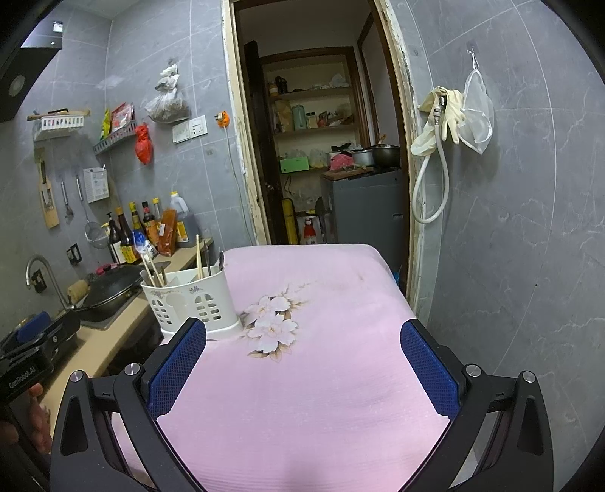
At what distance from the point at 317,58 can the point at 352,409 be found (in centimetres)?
246.3

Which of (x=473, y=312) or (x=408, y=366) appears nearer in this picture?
(x=408, y=366)

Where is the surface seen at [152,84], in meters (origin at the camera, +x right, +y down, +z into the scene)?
(-0.704, -0.800, 0.714)

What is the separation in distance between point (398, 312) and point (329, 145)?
6.656ft

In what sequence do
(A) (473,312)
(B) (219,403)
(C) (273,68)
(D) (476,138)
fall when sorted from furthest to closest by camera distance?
(C) (273,68), (A) (473,312), (D) (476,138), (B) (219,403)

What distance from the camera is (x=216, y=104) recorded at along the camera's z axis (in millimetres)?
784

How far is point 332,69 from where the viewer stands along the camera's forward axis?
173.0cm

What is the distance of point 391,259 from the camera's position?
1.450 m

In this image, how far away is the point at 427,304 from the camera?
112.1 centimetres

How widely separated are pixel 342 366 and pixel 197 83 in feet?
3.654

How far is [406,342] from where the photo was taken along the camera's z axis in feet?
0.324

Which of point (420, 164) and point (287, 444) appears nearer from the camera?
point (287, 444)

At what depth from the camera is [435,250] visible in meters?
0.992

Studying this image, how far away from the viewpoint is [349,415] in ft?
0.761

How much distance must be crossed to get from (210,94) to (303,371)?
3.387 feet

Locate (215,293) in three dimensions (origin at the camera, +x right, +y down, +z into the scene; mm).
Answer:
(-148, 71, 382)

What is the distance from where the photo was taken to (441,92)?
1.843 feet
